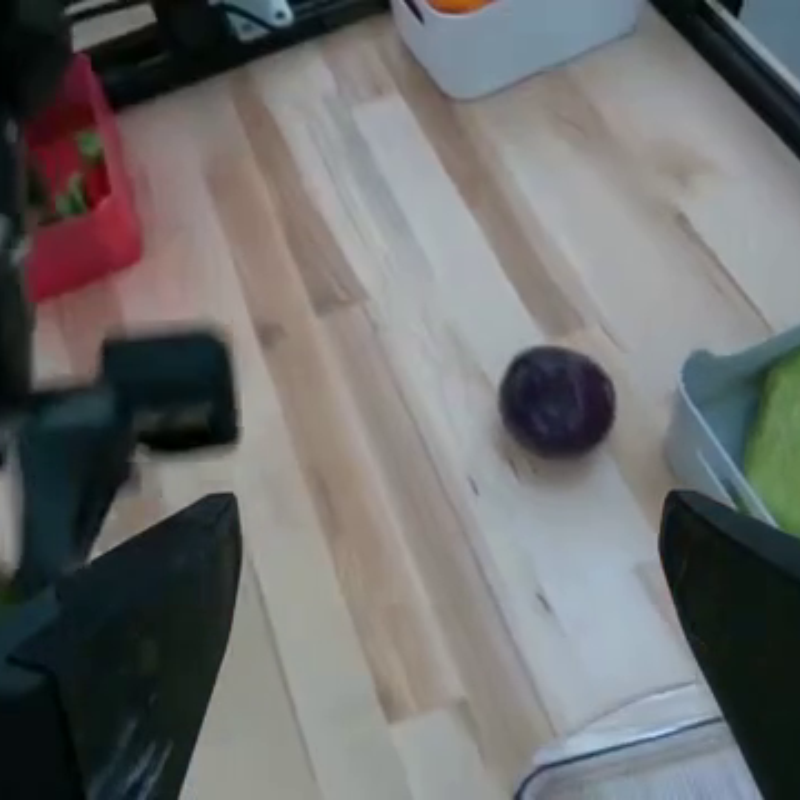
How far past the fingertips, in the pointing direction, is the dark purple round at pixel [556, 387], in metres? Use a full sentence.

Along the tool axis, the dark purple round at pixel [556, 387] sits beyond the tool tip by 0.275 metres.

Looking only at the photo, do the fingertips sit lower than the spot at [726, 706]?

No.

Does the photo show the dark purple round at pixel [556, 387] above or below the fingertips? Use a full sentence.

The dark purple round at pixel [556, 387] appears above the fingertips in the photo.

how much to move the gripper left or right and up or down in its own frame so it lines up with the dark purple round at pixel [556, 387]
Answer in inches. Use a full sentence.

Aligning the claw with the dark purple round at pixel [556, 387] in gripper coordinates takes 3.1 inches right and 2.9 inches down.

